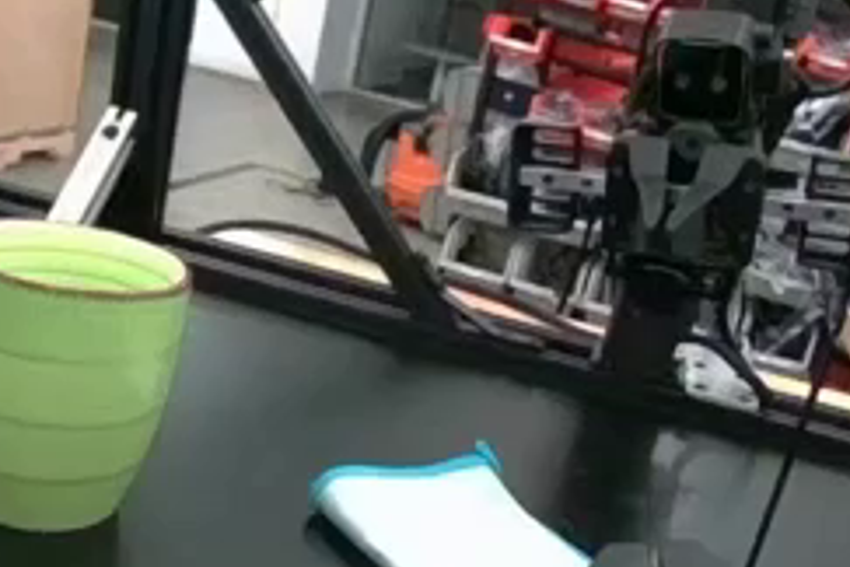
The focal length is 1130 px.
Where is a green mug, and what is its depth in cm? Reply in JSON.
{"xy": [47, 302], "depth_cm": 40.5}
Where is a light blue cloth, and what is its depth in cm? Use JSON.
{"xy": [456, 544], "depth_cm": 50.4}
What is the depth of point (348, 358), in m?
0.724
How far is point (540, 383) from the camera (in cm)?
75.6
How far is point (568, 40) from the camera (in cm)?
190.4
